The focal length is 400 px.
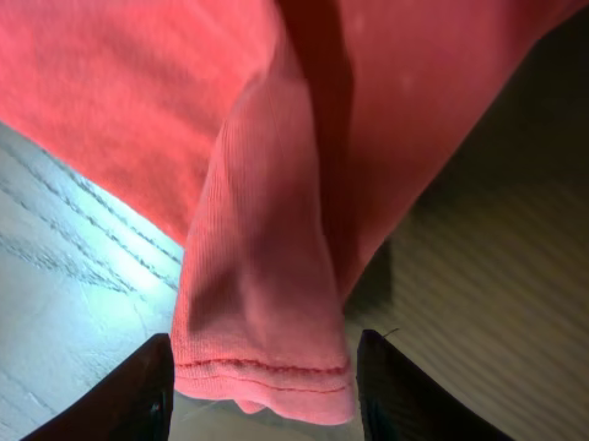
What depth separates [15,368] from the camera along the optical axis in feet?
0.513

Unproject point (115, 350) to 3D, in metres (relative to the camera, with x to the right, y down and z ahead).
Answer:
(-0.071, 0.052, 0.153)

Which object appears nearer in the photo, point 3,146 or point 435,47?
point 435,47

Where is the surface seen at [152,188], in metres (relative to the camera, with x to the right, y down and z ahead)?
(-0.046, -0.010, 0.125)

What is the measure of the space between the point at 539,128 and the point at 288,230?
0.082 m

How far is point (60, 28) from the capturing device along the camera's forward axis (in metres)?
0.107

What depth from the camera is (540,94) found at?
0.393 ft

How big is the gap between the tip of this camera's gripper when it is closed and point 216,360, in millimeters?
23

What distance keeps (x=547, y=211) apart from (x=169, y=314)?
133 mm

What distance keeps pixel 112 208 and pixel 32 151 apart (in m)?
0.032

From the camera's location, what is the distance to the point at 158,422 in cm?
8.3

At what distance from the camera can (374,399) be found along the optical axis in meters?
0.083

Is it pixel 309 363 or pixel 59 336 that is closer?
pixel 309 363

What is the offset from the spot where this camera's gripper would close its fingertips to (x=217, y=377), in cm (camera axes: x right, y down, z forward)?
(-1.5, 1.2, 2.0)

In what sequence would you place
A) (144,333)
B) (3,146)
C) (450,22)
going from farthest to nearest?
(144,333) → (3,146) → (450,22)

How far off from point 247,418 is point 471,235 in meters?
0.113

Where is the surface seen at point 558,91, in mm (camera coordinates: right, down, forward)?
(75, -37, 119)

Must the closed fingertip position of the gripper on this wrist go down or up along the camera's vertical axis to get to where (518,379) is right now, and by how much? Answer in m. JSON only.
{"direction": "down", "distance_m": 0.025}

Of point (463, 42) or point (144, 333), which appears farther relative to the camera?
point (144, 333)

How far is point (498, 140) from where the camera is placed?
0.408 feet

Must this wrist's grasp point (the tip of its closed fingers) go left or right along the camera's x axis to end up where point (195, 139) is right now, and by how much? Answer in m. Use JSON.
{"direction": "left", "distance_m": 0.021}

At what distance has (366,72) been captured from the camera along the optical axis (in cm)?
10.6

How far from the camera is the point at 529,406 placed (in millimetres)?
160

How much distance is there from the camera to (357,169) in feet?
0.374

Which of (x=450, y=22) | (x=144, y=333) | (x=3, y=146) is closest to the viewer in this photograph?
(x=450, y=22)

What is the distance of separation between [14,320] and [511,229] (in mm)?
185

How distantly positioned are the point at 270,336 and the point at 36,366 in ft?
0.376
